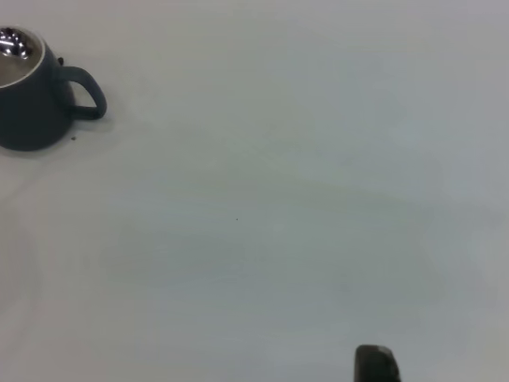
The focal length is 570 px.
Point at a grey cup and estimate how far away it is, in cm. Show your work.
Position in the image: (25, 112)
Endpoints: (47, 44), (47, 147)
Apparent size = 147 - 44 = 103 px
Actual size ≈ 9.9 cm
Distance = focal length · actual size / apparent size = 570 · 9.9 / 103 = 54.8 cm
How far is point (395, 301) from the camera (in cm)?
49.3
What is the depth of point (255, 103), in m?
0.601
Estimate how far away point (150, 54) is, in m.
0.631
